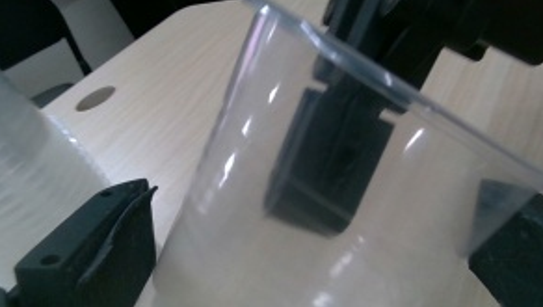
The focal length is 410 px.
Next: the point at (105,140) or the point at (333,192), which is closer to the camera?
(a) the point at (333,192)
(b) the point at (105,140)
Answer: a
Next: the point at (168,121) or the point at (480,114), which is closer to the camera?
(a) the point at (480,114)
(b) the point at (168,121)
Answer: a
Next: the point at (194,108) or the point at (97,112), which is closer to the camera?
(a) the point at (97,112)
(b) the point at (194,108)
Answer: b
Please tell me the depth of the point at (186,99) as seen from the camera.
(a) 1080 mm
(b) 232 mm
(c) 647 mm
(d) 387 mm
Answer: d
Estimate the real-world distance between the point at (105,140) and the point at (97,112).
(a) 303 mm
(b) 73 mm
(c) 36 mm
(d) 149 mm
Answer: b
